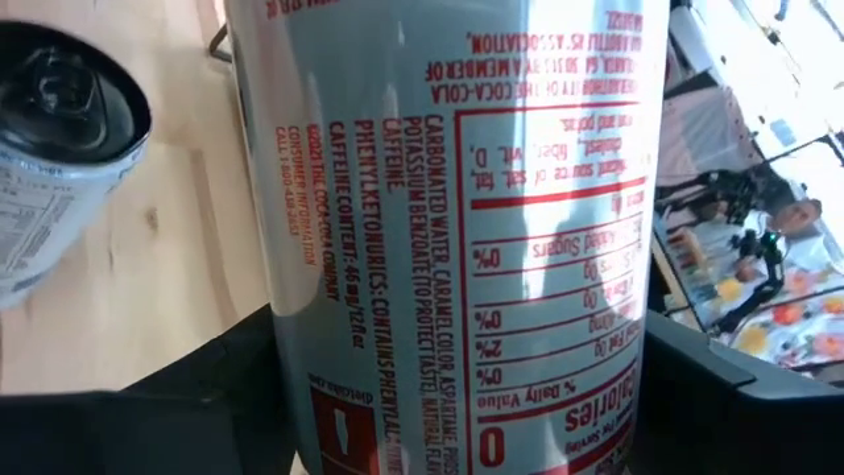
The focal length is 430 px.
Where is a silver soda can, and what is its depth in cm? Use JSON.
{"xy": [452, 118], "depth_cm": 5.5}
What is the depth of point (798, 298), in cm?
275.6
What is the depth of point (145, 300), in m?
0.281
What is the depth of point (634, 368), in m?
0.071
